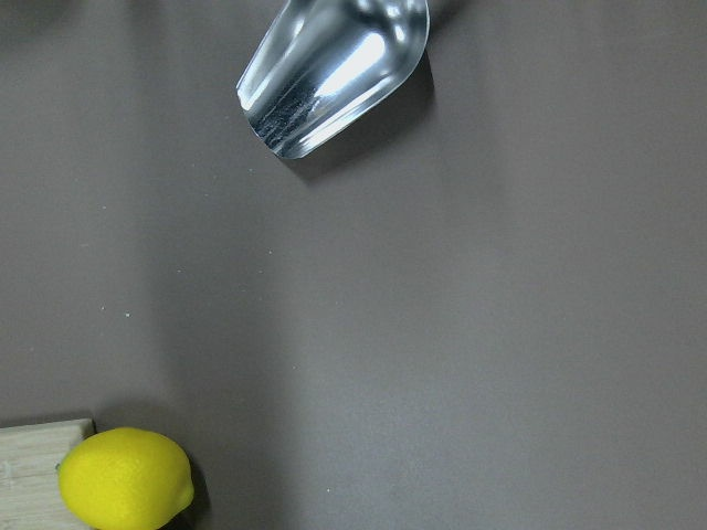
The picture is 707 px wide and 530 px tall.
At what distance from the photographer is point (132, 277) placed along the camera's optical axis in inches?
15.29

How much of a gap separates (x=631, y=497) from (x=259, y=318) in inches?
11.80

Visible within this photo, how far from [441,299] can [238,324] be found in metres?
0.152

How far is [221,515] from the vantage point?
385mm

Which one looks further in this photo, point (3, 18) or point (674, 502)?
point (3, 18)

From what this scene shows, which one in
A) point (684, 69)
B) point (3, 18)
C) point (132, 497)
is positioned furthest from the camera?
point (3, 18)

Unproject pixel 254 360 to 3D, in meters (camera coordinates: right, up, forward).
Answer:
(-0.075, -0.073, 0.383)

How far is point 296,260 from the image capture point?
0.380 meters

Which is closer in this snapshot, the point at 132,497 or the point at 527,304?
the point at 132,497

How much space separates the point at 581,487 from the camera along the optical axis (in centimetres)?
36.9

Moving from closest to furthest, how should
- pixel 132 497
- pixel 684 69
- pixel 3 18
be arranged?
pixel 132 497 → pixel 684 69 → pixel 3 18

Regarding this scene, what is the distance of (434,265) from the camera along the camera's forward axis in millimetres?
374

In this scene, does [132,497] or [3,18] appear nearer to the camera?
[132,497]

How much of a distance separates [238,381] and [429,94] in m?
0.256

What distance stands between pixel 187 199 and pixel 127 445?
7.02 inches

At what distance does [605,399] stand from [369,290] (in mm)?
187

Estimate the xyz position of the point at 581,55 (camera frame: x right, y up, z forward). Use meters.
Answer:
(0.163, 0.149, 0.366)

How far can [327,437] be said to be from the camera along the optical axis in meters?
0.380

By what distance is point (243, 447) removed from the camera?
1.258 feet

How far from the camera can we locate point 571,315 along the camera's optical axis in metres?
0.368

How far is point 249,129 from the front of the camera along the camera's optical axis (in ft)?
1.252

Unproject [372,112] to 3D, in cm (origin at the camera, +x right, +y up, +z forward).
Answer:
(1.3, 11.1, 37.6)

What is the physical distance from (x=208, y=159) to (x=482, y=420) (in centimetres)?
28.0
